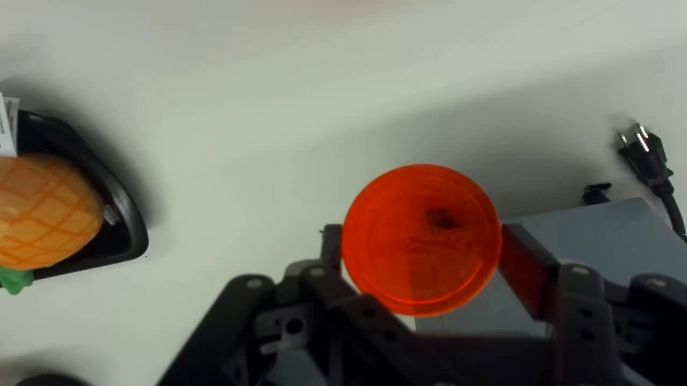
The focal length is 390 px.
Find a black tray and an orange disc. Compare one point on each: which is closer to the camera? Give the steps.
Black tray: pixel (49, 135), depth ≈ 29.1 cm
Orange disc: pixel (421, 237), depth ≈ 16.4 cm
Depths: 16.4 < 29.1
Closer to the camera: orange disc
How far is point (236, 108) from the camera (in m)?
0.304
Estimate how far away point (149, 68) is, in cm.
28.9
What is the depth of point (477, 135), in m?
0.305
